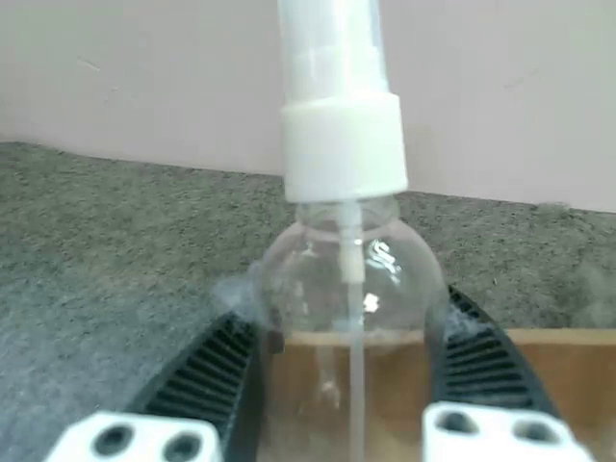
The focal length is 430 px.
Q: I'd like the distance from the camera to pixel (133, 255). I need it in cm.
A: 24.7 cm
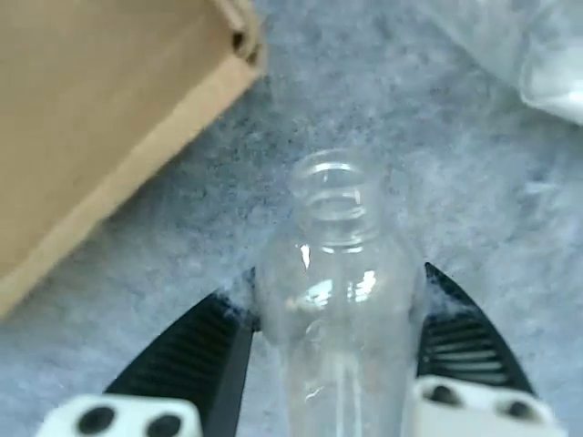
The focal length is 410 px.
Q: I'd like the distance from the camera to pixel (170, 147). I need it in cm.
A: 7.6 cm
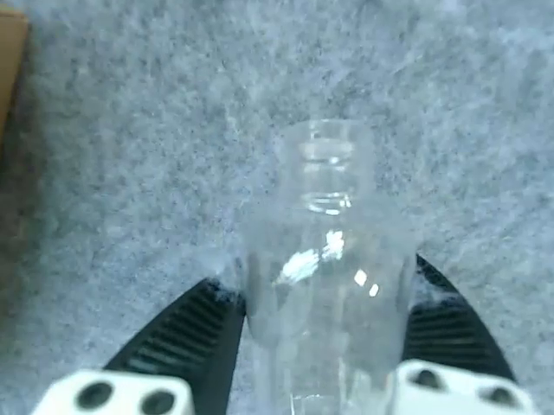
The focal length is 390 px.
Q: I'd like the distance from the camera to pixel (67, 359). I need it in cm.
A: 17.2 cm
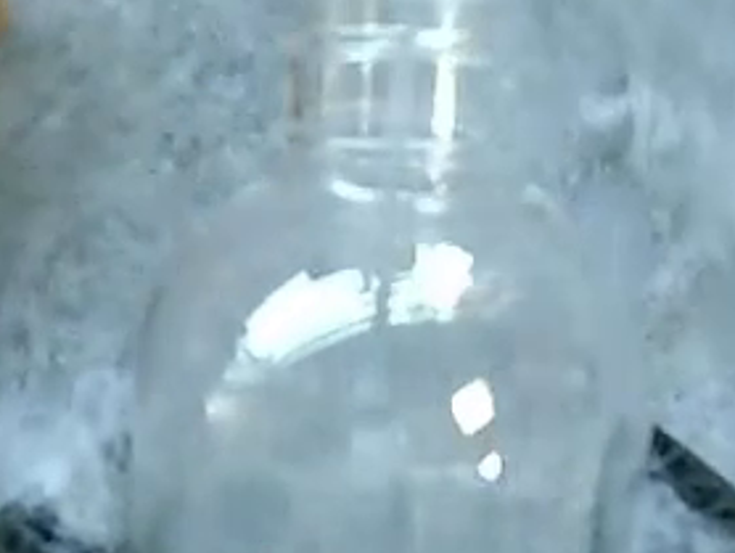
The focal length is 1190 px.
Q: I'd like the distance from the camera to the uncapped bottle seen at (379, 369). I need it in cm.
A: 10.3 cm
